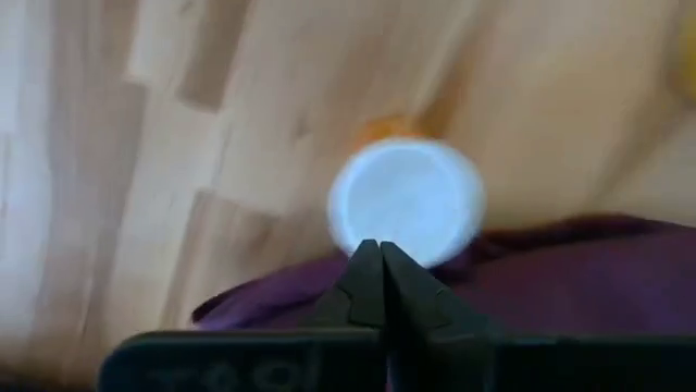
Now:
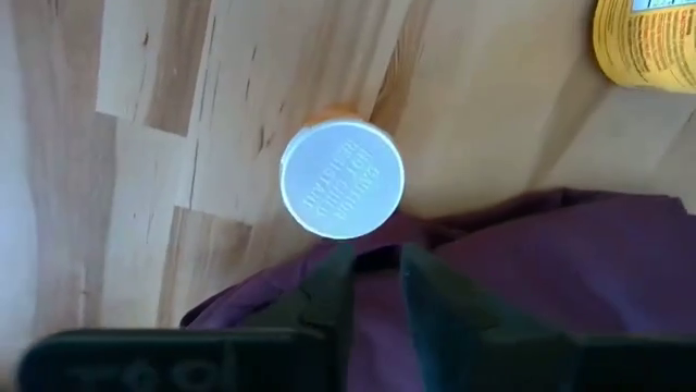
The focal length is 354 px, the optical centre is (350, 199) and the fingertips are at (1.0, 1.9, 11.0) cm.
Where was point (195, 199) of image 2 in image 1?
[221, 184]
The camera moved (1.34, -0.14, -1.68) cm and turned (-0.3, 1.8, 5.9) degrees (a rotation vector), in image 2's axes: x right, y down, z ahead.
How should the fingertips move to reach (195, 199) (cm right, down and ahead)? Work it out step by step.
Match in image 1: (221, 184)
Lens distortion: small, but the parallax is too slight for a reliable depth
Estimated depth: about 19.4 cm
Right of the camera = (x - centre x) * depth / focal length = (195 - 350) * 19.4 / 354 = -8.5 cm
Down from the camera = (y - centre y) * depth / focal length = (199 - 199) * 19.4 / 354 = 0.0 cm
Offset = (right, down, depth) - fingertips = (-8.5, 0.0, 19.4) - (1.0, 1.9, 11.0) = (-9.5, -1.9, 8.4) cm
If I closed now, would that point be between the fingertips? no
